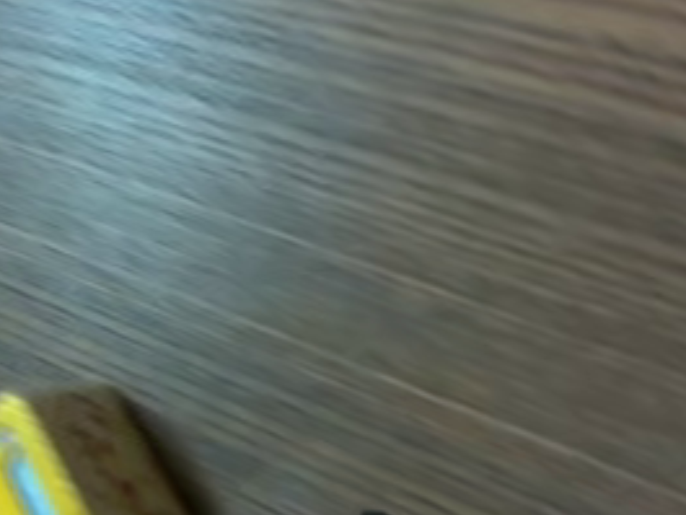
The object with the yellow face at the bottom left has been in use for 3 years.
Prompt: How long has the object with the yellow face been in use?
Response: 3 years

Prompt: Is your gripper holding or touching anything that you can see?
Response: Nothing that I can see

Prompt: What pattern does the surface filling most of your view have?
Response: It has a streaky, wood-like grain running diagonally across it.

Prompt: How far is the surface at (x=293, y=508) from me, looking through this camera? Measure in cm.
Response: 13.1 centimetres

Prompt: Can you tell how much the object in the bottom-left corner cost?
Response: No, I can't tell its price

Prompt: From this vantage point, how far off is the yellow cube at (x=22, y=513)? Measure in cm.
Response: 10.7 centimetres

